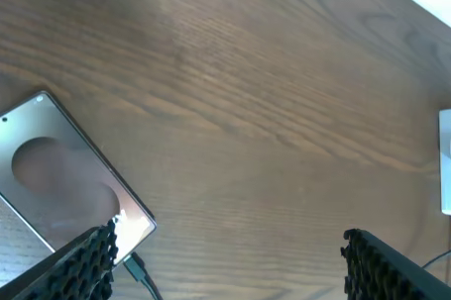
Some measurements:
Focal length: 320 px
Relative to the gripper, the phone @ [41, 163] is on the left.
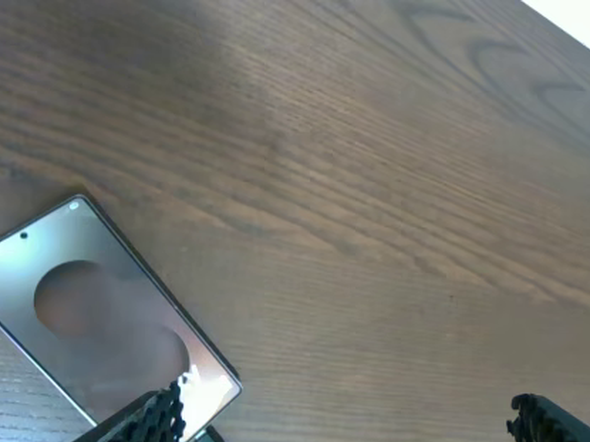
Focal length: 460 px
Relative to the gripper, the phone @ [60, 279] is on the left.
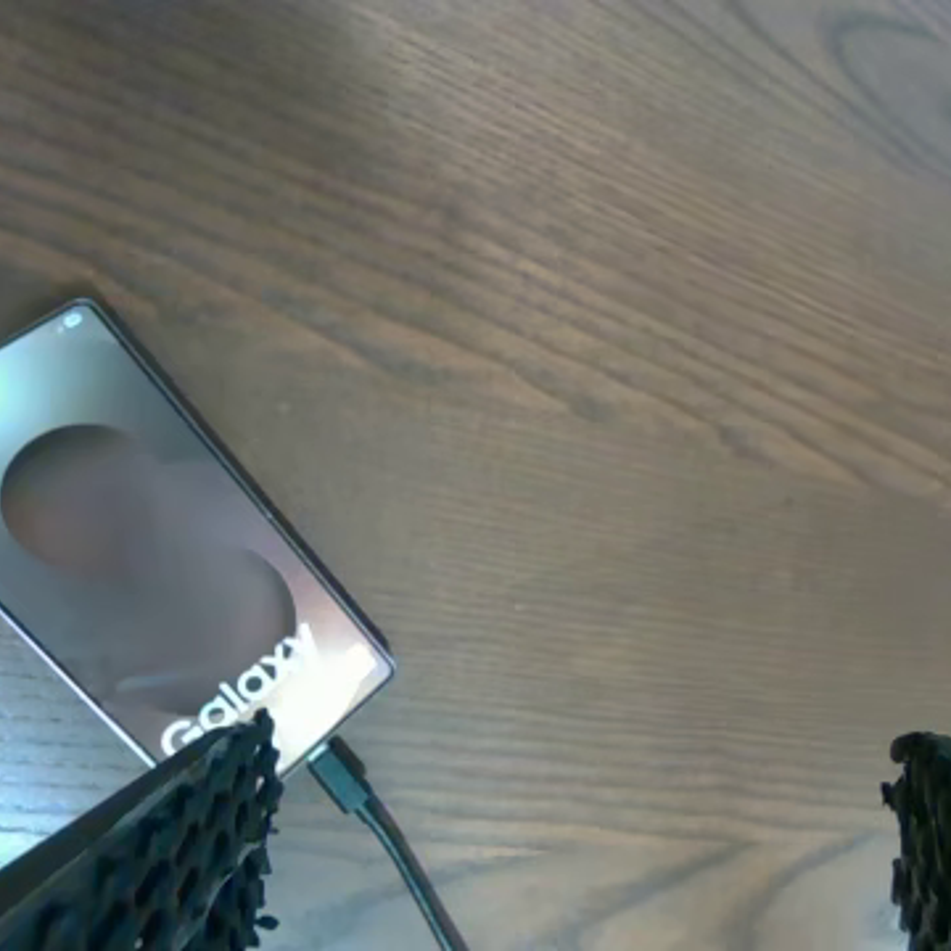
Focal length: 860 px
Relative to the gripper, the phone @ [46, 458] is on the left.
